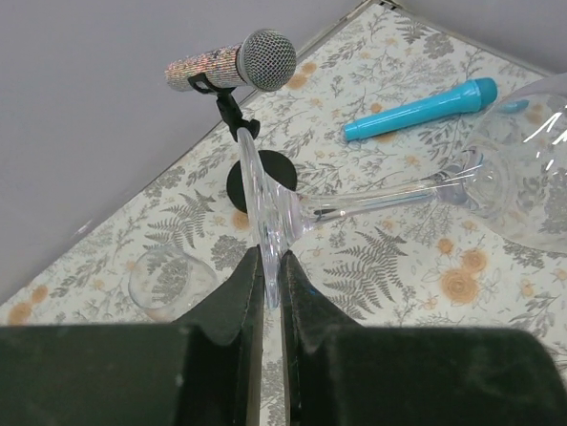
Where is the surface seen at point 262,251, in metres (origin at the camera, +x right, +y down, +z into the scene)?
(-0.007, 0.013, 0.131)

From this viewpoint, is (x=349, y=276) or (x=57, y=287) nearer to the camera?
(x=349, y=276)

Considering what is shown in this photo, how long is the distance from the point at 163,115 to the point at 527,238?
57.7 cm

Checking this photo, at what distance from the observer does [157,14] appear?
0.512 meters

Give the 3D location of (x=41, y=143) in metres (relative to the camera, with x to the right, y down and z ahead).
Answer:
(-0.333, -0.095, 0.505)

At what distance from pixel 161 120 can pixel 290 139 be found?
0.217 meters

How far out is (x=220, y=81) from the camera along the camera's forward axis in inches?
14.89

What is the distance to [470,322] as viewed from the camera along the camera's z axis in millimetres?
455

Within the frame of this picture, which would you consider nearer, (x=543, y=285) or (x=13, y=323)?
(x=543, y=285)

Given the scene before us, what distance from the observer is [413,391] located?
3.1 centimetres

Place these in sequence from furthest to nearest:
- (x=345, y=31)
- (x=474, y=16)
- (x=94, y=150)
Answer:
(x=345, y=31), (x=474, y=16), (x=94, y=150)

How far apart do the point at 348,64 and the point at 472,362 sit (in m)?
0.733

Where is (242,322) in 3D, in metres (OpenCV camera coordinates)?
(-0.009, 0.023, 0.080)

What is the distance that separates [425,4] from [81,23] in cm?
62.5

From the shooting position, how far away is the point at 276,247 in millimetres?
131

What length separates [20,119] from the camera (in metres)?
0.471

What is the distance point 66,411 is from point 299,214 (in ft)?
0.380

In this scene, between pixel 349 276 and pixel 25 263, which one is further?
pixel 25 263

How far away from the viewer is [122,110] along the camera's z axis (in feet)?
1.837

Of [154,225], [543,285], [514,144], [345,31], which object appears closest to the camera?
[514,144]

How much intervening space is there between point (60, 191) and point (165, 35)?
0.284 meters

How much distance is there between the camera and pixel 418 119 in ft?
1.925

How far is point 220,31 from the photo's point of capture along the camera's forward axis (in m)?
0.598
